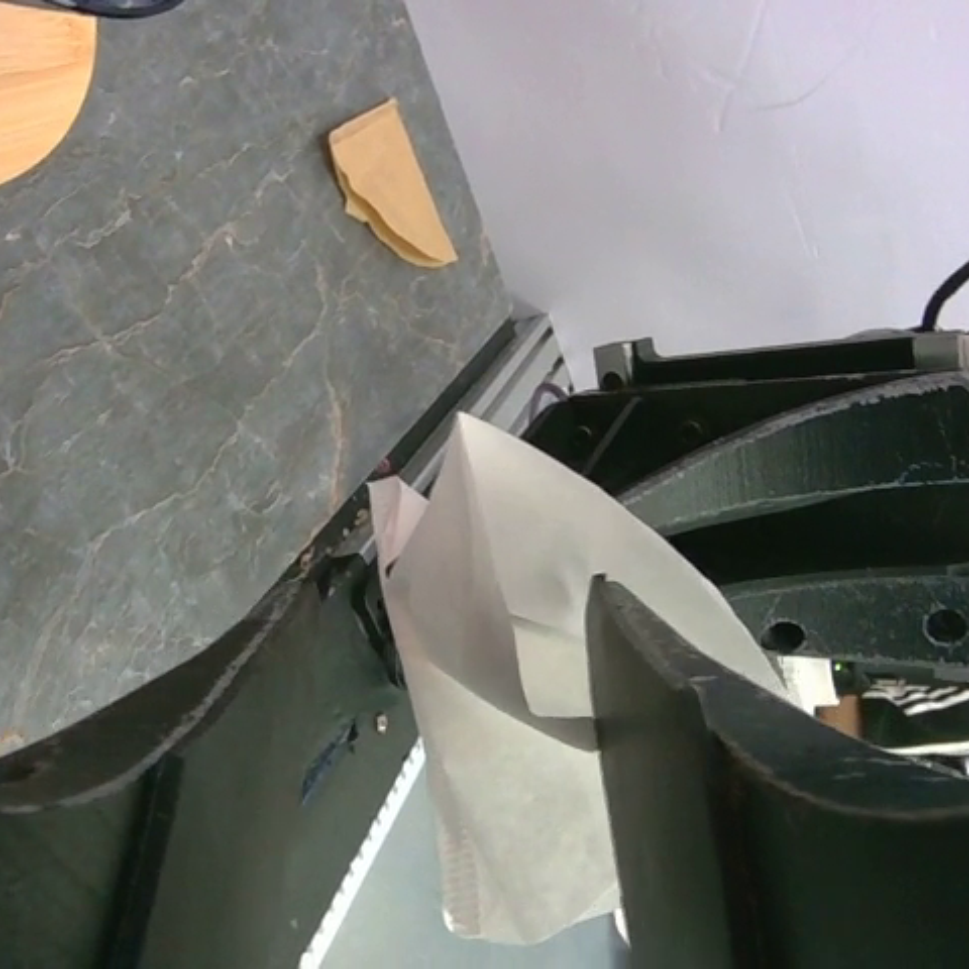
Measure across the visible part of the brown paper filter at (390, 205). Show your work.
Real size ≈ 9.7 cm
Edges: (356, 117), (413, 264)
Size in pixels = √((413 - 356)² + (264 - 117)²) = 158 px
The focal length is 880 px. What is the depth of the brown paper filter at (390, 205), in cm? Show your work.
Distance from the camera = focal length × real size / size in pixels = 880 × 9.7 / 158 = 54.0 cm
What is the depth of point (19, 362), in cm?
32.3
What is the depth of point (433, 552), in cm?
14.8
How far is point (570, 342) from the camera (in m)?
0.791
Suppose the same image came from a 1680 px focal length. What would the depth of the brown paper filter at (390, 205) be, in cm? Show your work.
Distance from the camera = focal length × real size / size in pixels = 1680 × 9.7 / 158 = 103.1 cm
